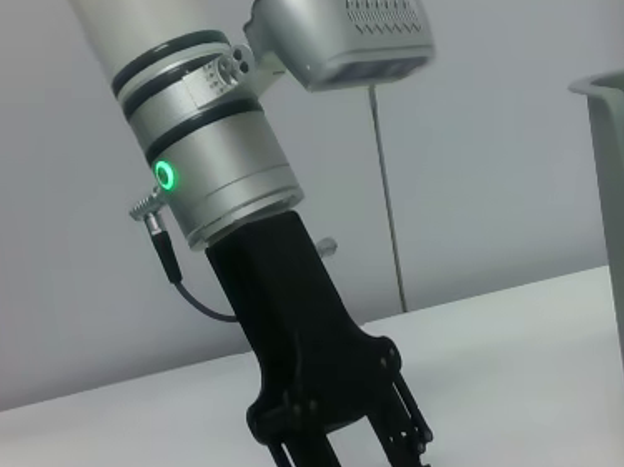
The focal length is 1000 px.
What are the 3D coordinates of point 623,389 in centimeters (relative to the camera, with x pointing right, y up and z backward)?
(18.5, -9.3, -60.1)

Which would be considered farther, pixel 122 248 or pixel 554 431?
pixel 122 248

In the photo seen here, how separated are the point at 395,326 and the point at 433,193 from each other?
11.8 cm

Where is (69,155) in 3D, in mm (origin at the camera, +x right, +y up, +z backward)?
(-181, 58, -754)

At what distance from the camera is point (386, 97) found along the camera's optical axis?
2.600 ft

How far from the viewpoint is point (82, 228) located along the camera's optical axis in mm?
768

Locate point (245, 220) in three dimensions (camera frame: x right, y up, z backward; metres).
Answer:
(-0.028, 0.006, -0.429)

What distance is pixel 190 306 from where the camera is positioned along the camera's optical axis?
0.797 m

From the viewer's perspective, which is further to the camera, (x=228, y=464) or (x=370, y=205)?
(x=370, y=205)

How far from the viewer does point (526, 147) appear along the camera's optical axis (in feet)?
2.707

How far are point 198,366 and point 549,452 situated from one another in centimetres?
31.1

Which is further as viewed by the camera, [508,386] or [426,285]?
[426,285]

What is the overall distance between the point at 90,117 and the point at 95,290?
0.134 meters

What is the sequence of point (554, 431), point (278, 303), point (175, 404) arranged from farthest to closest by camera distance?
point (175, 404), point (554, 431), point (278, 303)

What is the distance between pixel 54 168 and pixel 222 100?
35.6 centimetres

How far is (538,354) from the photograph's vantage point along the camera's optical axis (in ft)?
2.206

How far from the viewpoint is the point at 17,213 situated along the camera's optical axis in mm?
756

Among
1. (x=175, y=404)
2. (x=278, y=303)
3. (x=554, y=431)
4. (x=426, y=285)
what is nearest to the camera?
(x=278, y=303)

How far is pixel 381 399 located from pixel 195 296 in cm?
37.4

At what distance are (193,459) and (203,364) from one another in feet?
0.537

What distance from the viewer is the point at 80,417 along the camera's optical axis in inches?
27.86

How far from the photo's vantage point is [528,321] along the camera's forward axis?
738mm

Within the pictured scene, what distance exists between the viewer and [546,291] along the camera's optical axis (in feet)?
2.614
